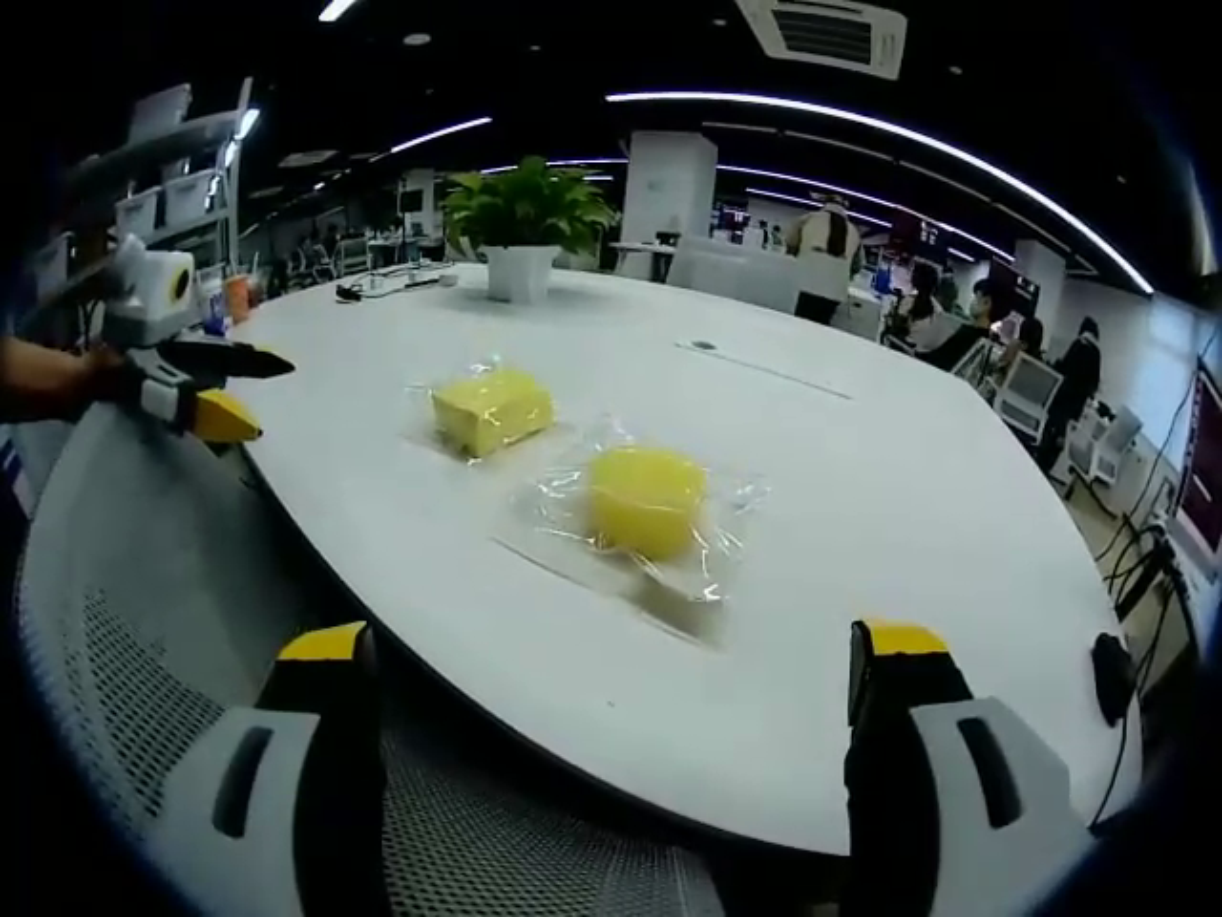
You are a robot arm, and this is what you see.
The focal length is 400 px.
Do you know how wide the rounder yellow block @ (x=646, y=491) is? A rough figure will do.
6 cm.
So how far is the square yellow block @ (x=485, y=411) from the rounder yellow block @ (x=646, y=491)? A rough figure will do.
15 cm.
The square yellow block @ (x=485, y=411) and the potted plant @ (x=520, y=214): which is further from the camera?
The potted plant.
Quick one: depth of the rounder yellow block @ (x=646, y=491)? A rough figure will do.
24 cm.
